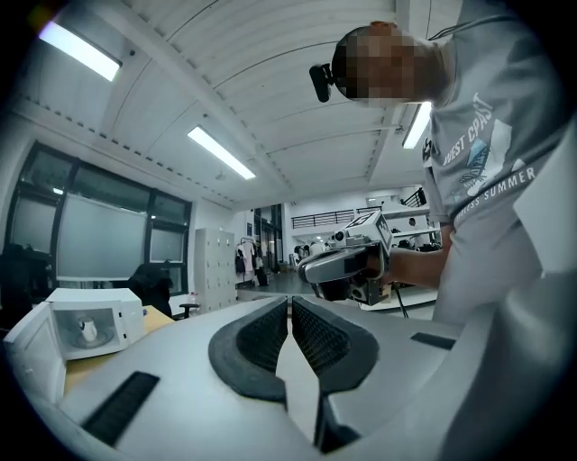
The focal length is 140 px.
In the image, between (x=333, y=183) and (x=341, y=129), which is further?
(x=333, y=183)

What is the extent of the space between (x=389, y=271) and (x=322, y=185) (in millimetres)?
3379

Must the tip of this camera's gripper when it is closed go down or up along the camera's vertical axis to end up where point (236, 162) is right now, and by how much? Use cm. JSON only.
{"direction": "up", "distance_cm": 105.8}

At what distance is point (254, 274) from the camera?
174.51 inches

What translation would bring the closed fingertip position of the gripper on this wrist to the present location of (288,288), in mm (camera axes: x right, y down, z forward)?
(-31, 1667, 3698)

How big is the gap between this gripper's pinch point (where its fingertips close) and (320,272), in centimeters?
6.1

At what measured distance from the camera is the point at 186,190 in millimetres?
2577

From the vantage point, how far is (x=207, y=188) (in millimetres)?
3126

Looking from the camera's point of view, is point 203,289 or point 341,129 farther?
point 203,289

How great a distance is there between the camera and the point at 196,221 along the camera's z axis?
113.19 inches

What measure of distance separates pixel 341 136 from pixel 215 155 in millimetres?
1891

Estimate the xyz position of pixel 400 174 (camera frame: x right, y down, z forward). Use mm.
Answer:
(2697, -1369, 2621)

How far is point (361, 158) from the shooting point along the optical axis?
2334 mm

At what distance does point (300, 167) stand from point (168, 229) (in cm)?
323.0

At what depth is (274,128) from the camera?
1.660 metres

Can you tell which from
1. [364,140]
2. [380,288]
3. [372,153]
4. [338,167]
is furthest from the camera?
[338,167]

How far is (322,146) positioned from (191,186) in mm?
2944

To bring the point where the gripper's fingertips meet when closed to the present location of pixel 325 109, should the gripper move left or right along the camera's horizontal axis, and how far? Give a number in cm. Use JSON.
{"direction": "right", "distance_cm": 44.3}

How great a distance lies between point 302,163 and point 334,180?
109.8 centimetres

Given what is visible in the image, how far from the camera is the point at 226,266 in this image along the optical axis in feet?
10.042

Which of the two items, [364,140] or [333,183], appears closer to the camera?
[364,140]

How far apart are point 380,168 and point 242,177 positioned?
3142 millimetres

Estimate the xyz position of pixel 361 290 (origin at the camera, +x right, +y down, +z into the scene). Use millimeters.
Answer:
(116, 98, 195)

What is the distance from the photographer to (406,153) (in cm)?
197.6

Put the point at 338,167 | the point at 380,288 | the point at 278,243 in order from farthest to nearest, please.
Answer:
1. the point at 278,243
2. the point at 338,167
3. the point at 380,288

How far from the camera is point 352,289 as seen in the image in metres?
0.208

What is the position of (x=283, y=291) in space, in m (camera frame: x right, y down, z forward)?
(-0.173, 1.710, 3.600)
